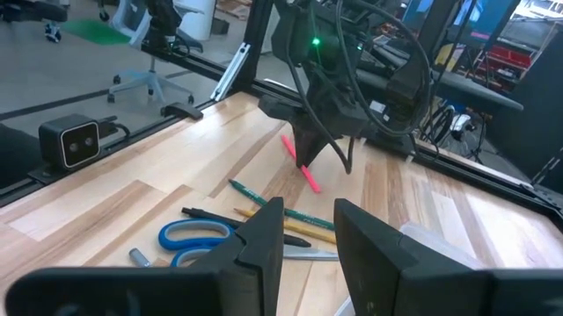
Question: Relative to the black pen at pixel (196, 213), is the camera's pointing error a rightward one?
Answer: yes

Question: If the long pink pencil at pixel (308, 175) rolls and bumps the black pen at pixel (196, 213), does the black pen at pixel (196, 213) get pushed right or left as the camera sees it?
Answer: left

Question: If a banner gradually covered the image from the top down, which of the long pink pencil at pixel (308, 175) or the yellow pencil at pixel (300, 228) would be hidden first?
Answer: the long pink pencil

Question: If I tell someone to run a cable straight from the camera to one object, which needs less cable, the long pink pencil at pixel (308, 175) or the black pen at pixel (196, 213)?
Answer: the black pen

